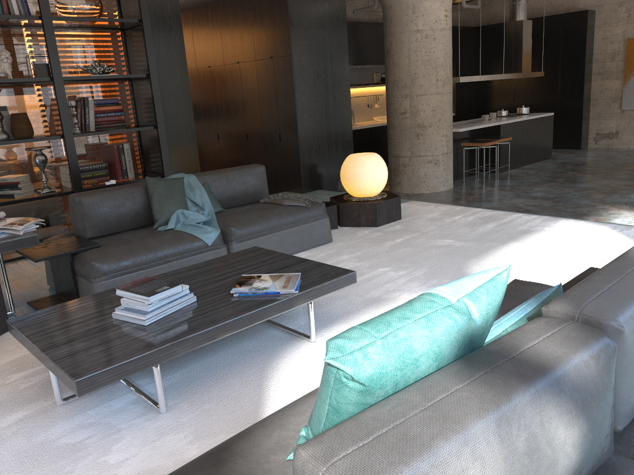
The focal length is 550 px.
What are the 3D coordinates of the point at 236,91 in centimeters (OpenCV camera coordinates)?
(-112, -204, 767)

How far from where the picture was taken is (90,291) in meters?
3.43

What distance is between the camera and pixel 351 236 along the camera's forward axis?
4857mm

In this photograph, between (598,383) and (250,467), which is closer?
(598,383)

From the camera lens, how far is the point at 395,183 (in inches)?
362

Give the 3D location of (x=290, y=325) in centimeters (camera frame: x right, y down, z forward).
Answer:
(-15, 49, 308)

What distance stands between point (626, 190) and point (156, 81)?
6692mm

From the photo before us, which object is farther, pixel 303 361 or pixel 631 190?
pixel 631 190

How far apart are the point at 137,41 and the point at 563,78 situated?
10.3m

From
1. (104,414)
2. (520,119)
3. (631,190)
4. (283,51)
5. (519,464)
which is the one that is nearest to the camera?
(519,464)

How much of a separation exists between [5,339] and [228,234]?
1558mm

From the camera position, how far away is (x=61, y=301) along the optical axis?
3734 millimetres

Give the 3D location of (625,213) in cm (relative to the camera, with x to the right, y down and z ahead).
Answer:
(381, -30, 680)

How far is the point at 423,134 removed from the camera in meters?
8.71

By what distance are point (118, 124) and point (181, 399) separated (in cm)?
401

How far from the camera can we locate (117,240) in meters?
3.75

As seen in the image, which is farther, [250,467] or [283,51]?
[283,51]

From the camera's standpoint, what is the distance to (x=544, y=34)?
41.5 feet

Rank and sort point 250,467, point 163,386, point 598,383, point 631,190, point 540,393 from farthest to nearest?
point 631,190
point 163,386
point 250,467
point 598,383
point 540,393

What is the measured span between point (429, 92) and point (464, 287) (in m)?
7.78

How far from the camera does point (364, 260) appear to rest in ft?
13.6

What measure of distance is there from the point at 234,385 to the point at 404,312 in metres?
1.47

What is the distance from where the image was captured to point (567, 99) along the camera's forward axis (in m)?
12.6
